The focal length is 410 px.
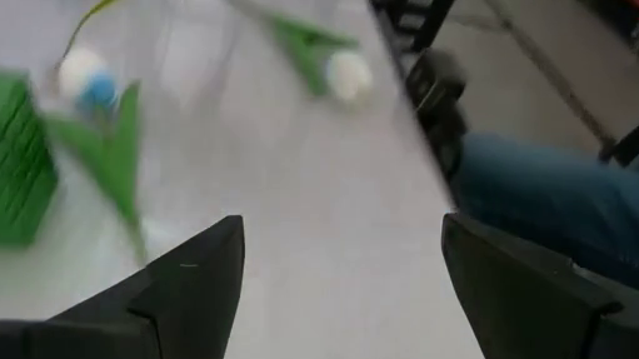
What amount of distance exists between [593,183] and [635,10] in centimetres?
348.0

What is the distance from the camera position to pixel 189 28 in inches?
14.47

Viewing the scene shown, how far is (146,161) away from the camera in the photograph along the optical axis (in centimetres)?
25.8

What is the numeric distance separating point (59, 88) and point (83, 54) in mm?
28

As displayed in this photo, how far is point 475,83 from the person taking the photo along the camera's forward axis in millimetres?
2285

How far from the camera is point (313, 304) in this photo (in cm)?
22.7

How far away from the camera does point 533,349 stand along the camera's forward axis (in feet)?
0.24

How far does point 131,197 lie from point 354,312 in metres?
0.14

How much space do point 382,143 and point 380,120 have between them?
0.03 m

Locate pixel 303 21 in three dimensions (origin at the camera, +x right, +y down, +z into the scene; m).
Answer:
(-0.018, -0.170, 0.430)

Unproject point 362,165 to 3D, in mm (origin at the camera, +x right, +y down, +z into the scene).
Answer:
(32, -11, 310)

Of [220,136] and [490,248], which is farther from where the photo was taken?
[220,136]

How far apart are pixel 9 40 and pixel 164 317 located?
34.0cm

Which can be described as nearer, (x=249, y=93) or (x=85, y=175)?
(x=85, y=175)

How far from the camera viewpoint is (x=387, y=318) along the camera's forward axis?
0.23 metres

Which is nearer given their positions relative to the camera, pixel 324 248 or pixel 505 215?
pixel 324 248

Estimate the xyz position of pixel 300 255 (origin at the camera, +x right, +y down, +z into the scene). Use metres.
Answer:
(-0.012, 0.046, 0.245)

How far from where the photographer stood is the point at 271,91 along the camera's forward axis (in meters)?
0.34

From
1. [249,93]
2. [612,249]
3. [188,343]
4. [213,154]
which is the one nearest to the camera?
[188,343]

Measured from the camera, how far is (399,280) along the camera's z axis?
253 millimetres

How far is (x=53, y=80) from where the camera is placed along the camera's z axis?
28.0 centimetres

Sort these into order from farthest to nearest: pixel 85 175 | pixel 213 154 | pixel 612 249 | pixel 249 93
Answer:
1. pixel 612 249
2. pixel 249 93
3. pixel 213 154
4. pixel 85 175

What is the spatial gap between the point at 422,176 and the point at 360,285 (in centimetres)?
11.5
